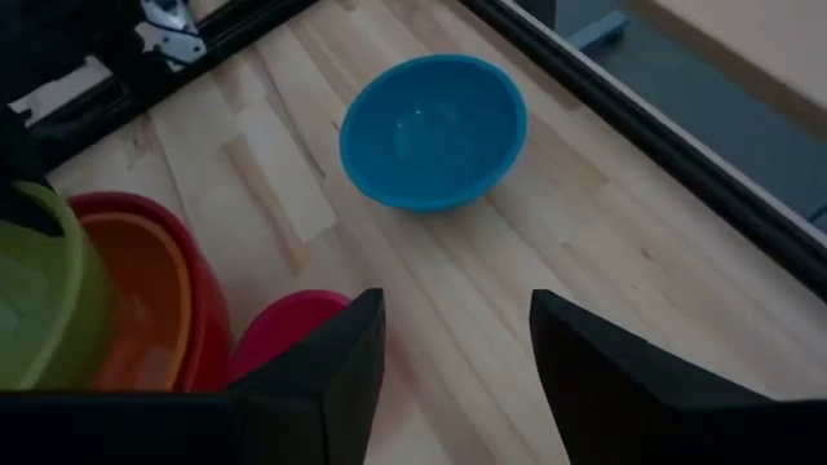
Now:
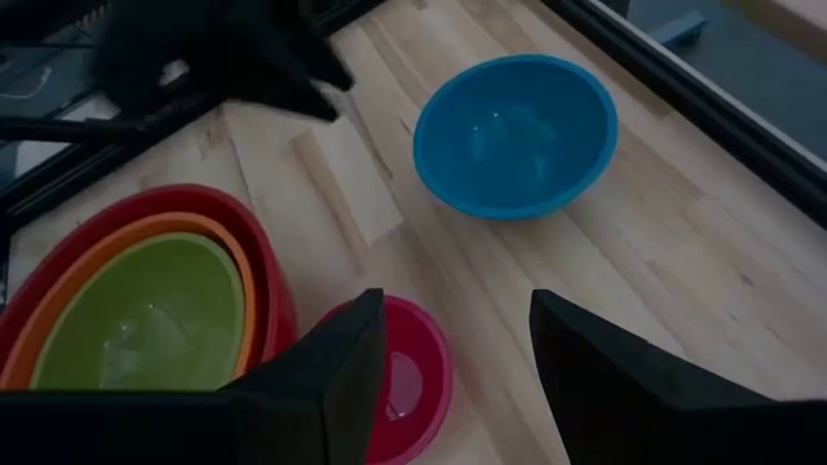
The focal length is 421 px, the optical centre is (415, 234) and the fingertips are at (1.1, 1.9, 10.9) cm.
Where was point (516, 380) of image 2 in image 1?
[447, 364]
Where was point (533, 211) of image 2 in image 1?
[454, 200]
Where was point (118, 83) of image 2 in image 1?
[12, 87]
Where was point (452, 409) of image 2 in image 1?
[386, 395]
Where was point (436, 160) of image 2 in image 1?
[362, 156]
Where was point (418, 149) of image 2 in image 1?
[343, 146]
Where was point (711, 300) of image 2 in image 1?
[617, 273]
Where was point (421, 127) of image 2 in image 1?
[346, 125]
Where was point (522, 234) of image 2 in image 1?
[447, 223]
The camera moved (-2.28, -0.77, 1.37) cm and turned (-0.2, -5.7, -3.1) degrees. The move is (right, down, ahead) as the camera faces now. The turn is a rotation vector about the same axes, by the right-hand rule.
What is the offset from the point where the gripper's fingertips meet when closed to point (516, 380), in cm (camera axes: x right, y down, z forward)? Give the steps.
In image 1: (447, 364)
Lens distortion: small
Corrected for the turn = (447, 364) rotated by (0.2, 5.7, 3.1) degrees = (482, 367)
Shift in x = 482 - 516 = -34 px
Pixels from centre = 482 - 415 = 67 px
Depth = (focal length × move right - pixels from centre × move ahead) / shift = (421 × (-2.28) - 67 × 1.37) / (-34) = (-959.88 - 91.79) / (-34) = -1051.67 / (-34) = 30.9 cm
Right of the camera = (x - centre x) × depth / focal length = (516 - 415) × 30.9 / 421 = 7.4 cm
Down from the camera = (y - centre y) × depth / focal length = (380 - 234) × 30.9 / 421 = 10.7 cm
From the fingertips = (right, down, depth) - fingertips = (7.4, 10.7, 30.9) - (1.1, 1.9, 10.9) = (6.3, 8.8, 20.0) cm
Between the fingers? no
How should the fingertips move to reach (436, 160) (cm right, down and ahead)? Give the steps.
In image 1: (362, 156)
Lens distortion: small
Corrected for the turn = (362, 156) rotated by (0.2, 5.7, 3.1) degrees = (408, 153)
Shift in x = 408 - 436 = -28 px
Pixels from centre = 408 - 415 = -7 px
Depth = (focal length × move right - pixels from centre × move ahead) / shift = (421 × (-2.28) - (-7) × 1.37) / (-28) = (-959.88 - (-9.59)) / (-28) = -950.29 / (-28) = 33.9 cm
Right of the camera = (x - centre x) × depth / focal length = (436 - 415) × 33.9 / 421 = 1.7 cm
Down from the camera = (y - centre y) × depth / focal length = (160 - 234) × 33.9 / 421 = -6.0 cm
From the fingertips = (right, down, depth) - fingertips = (1.7, -6.0, 33.9) - (1.1, 1.9, 10.9) = (0.6, -7.9, 23.0) cm
Between the fingers? no
